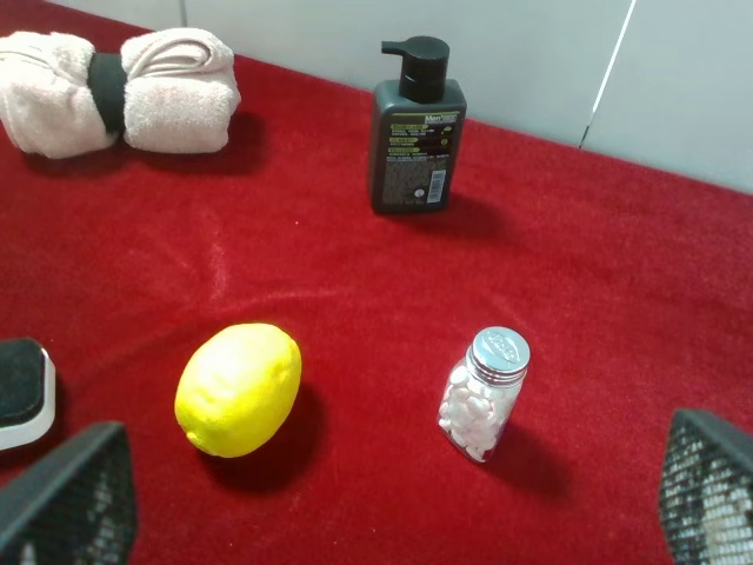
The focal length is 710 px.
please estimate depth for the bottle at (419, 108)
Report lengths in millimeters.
505 mm
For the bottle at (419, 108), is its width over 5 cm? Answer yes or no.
Yes
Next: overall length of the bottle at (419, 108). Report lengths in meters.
0.135 m
